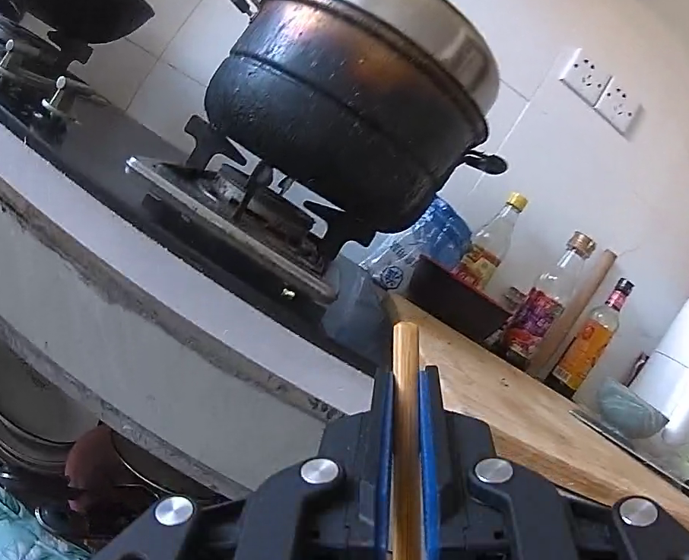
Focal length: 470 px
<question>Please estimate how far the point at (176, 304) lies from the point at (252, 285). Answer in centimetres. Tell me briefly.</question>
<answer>The point at (176, 304) and the point at (252, 285) are 8.9 centimetres apart.</answer>
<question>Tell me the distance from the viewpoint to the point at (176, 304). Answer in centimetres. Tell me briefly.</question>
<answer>From the viewpoint of this photo, the point at (176, 304) is 21.2 centimetres away.</answer>
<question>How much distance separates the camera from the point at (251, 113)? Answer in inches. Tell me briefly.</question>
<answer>The point at (251, 113) has a depth from the camera of 14.5 inches.</answer>
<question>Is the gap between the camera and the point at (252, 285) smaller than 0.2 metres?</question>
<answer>No.</answer>
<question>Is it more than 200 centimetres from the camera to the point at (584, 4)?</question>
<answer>No.</answer>
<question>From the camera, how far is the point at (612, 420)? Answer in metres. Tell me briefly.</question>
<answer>From where the picture was taken, the point at (612, 420) is about 0.537 metres away.</answer>
